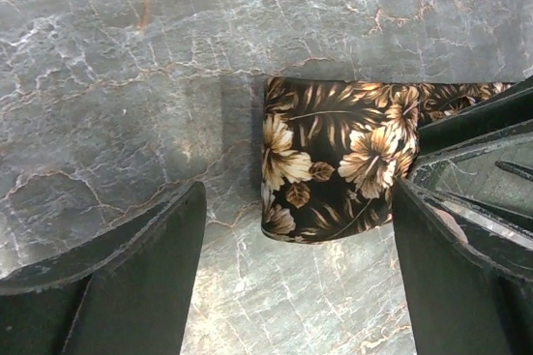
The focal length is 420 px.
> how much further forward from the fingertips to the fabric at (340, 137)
0.01 m more.
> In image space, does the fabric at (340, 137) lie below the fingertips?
No.
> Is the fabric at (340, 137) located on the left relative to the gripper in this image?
No.
